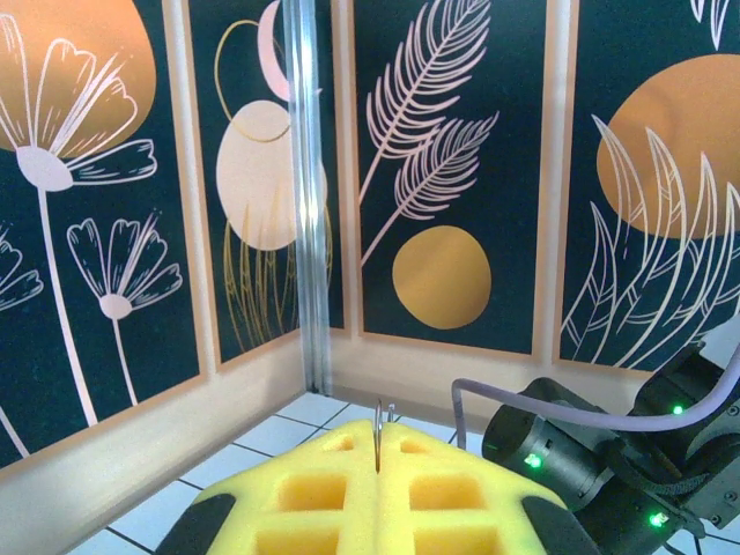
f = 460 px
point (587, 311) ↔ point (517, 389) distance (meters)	0.17
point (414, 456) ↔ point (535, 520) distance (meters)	0.02
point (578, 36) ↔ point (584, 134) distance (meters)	0.13
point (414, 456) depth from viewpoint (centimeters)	8
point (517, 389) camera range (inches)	30
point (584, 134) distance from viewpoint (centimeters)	64
